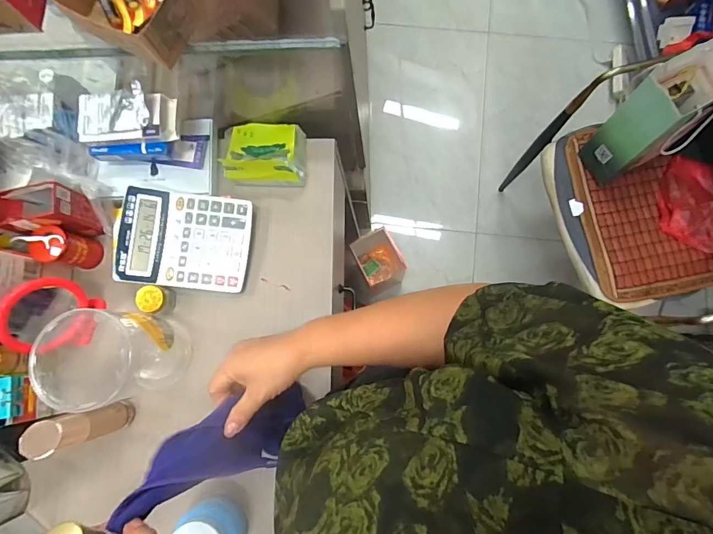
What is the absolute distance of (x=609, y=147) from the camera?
883mm

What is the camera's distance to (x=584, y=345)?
235 mm

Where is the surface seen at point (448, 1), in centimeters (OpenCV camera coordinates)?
(38.2, -109.9, 165.5)

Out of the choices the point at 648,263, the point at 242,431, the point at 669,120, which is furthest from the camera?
the point at 648,263

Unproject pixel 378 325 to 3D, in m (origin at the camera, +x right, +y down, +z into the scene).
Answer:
(0.023, 0.059, 0.402)

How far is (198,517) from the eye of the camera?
0.54 m

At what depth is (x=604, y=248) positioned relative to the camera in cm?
95.0

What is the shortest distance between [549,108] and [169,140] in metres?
1.42

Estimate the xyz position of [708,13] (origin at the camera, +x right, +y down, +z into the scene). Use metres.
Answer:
(1.220, -0.879, 1.331)

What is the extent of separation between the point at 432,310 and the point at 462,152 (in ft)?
4.13

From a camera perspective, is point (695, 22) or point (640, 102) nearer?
point (640, 102)

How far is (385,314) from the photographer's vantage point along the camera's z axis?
405 millimetres

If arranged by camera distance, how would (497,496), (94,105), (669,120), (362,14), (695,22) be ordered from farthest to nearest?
(695,22) > (362,14) > (669,120) > (94,105) > (497,496)

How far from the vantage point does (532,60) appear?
5.069ft

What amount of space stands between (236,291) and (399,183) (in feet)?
3.49

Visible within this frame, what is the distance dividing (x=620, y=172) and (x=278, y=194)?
83.7 cm

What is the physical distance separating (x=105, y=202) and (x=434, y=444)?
1.988ft

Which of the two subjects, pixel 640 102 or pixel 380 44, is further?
pixel 380 44

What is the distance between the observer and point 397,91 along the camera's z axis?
163.0 cm

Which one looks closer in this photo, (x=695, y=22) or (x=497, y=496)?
(x=497, y=496)

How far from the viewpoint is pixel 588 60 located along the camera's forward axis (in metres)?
1.52

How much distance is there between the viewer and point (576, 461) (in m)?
0.18

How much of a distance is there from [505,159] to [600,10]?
2.414 ft
